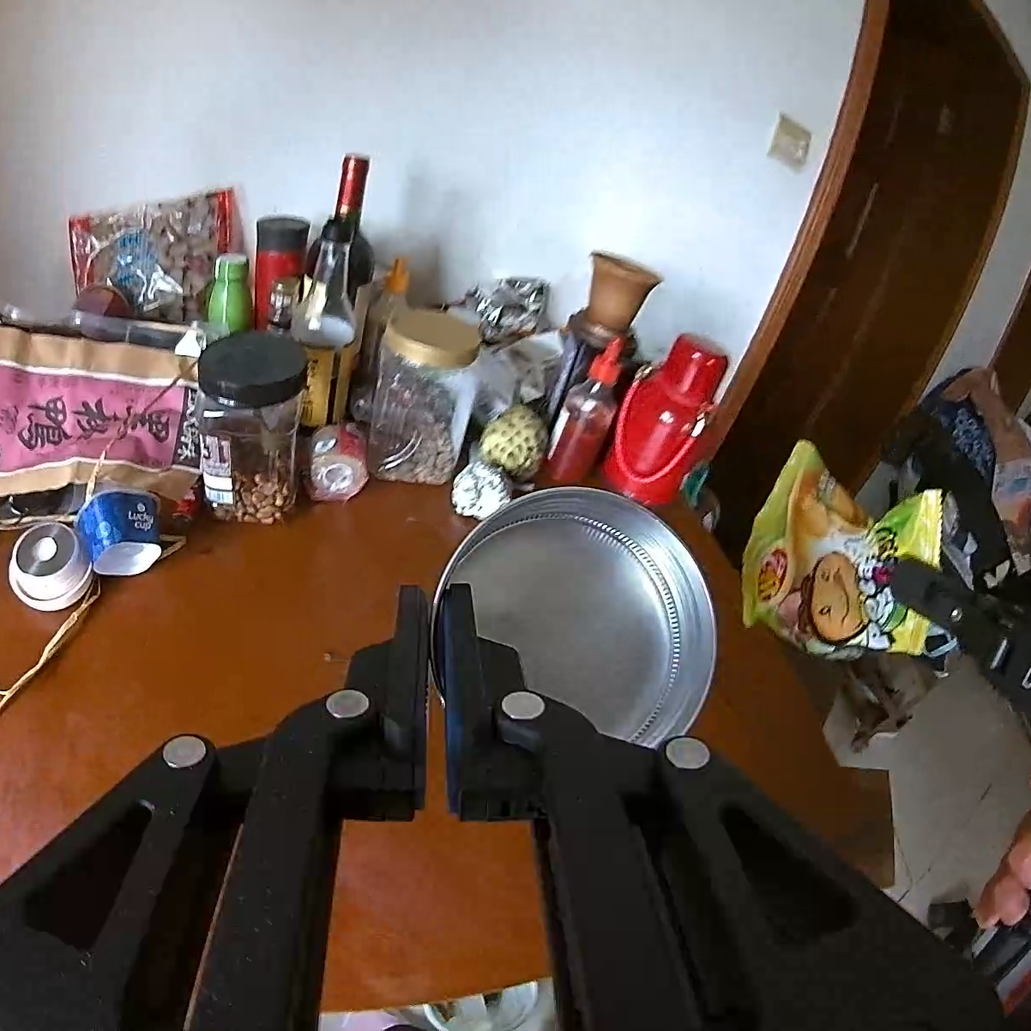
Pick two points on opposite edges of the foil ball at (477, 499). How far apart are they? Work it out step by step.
Actual size ≈ 5.4 cm
Endpoints: (469, 517), (493, 467)
Size in pixels = √((493 - 469)² + (517 - 467)²) = 55 px
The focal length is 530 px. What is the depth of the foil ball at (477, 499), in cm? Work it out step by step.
Distance from the camera = focal length × actual size / size in pixels = 530 × 5.4 / 55 = 52.0 cm
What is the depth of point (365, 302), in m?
0.56
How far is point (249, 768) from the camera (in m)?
0.07
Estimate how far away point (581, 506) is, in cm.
14.3
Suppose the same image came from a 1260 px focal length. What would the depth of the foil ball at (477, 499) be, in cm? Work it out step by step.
Distance from the camera = focal length × actual size / size in pixels = 1260 × 5.4 / 55 = 123.7 cm
